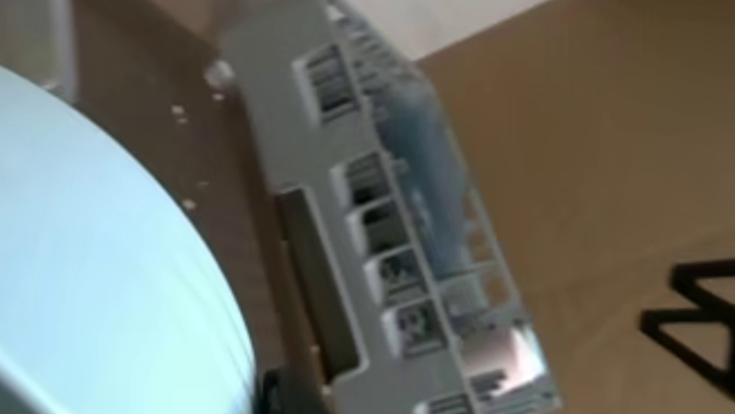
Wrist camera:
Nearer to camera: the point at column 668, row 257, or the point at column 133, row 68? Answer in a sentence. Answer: It looks like the point at column 133, row 68 is nearer.
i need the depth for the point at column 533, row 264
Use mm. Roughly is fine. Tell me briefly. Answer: About 1141 mm from the camera.
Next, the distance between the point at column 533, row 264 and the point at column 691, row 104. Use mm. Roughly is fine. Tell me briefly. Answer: Roughly 316 mm in a straight line.
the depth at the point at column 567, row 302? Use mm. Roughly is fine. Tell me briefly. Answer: Close to 1121 mm.
